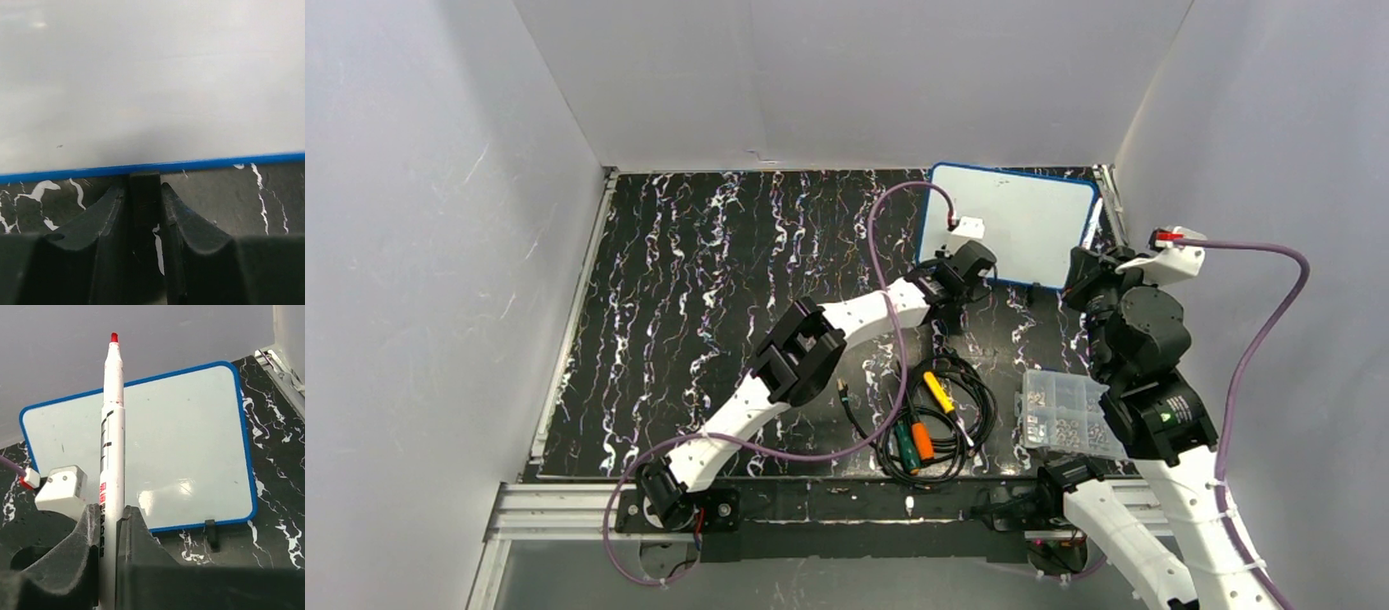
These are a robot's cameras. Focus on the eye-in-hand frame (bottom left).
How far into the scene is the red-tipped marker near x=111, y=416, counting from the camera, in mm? approx. 138 mm
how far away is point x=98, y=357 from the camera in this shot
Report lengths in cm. approx. 65.3 cm
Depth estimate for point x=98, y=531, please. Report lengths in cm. approx. 10.9 cm
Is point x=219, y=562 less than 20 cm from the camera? no
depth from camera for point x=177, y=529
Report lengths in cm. approx. 49.8 cm
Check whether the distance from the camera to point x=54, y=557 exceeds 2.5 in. yes
